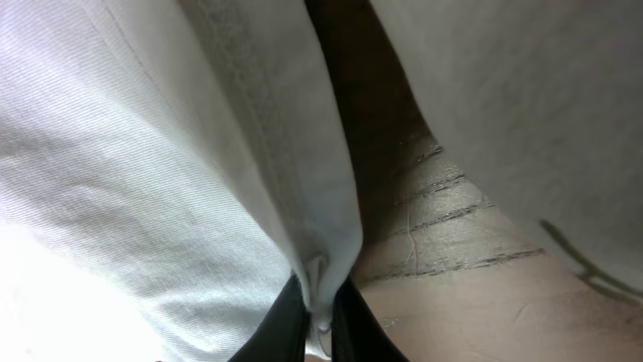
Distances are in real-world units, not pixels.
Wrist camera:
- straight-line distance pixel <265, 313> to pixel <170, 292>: 34 mm.
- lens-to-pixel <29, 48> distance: 73 mm.
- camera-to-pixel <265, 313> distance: 103 mm.
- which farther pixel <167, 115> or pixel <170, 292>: Pixel <170, 292>.
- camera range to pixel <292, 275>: 92 mm.
